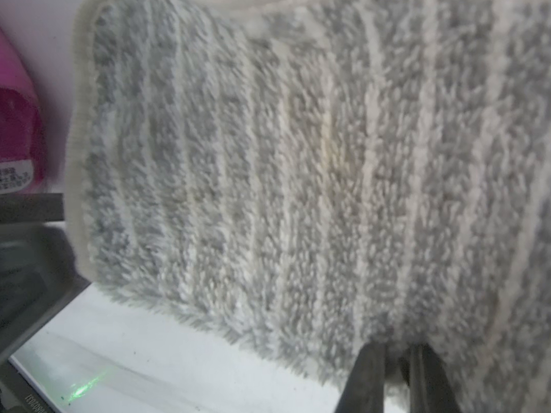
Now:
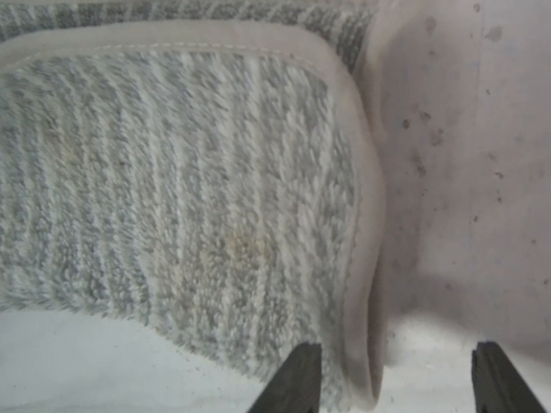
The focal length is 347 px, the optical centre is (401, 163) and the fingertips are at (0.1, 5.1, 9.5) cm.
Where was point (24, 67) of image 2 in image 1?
[313, 6]
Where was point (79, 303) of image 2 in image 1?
[311, 369]
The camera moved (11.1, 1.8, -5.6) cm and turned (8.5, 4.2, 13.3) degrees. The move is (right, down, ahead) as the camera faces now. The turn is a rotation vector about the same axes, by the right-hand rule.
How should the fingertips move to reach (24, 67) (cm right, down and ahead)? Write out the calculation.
Match in image 1: (313, 6)
Lens distortion: small
With the camera's turn undone = (313, 6) rotated by (-8.5, -4.2, -13.3) degrees = (263, 87)
Shift in x = 263 - 24 = 239 px
Pixels from centre = 263 - 401 = -138 px
Depth = (focal length * move right - pixels from centre * move ahead) / shift = (347 * 11.1 - (-138) * (-5.6)) / 239 = (3851.7 - 772.8) / 239 = 3078.9 / 239 = 12.9 cm
Right of the camera ~ -14.1 cm
Down from the camera ~ -3.3 cm
From the fingertips = (right, down, depth) - fingertips = (-14.1, -3.3, 12.9) - (0.1, 5.1, 9.5) = (-14.2, -8.4, 3.4) cm
Between the fingers? no
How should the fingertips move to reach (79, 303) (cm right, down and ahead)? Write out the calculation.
Match in image 1: (311, 369)
Lens distortion: small
With the camera's turn undone = (311, 369) rotated by (-8.5, -4.2, -13.3) degrees = (335, 472)
Shift in x = 335 - 79 = 256 px
Pixels from centre = 335 - 401 = -66 px
Depth = (focal length * move right - pixels from centre * move ahead) / shift = (347 * 11.1 - (-66) * (-5.6)) / 256 = (3851.7 - 369.6) / 256 = 3482.1 / 256 = 13.6 cm
Right of the camera ~ -12.7 cm
Down from the camera ~ 5.1 cm
From the fingertips = (right, down, depth) - fingertips = (-12.7, 5.1, 13.6) - (0.1, 5.1, 9.5) = (-12.8, 0.0, 4.1) cm
Between the fingers? no
